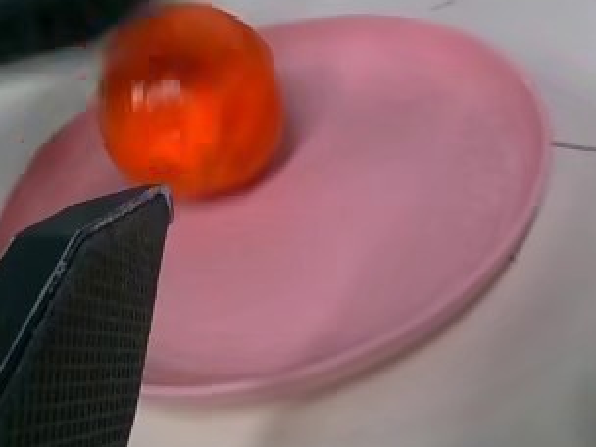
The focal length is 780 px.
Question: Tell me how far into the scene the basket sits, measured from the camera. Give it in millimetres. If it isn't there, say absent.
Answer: absent

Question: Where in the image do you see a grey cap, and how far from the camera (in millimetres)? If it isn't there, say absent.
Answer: absent

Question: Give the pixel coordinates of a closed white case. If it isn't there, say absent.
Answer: absent

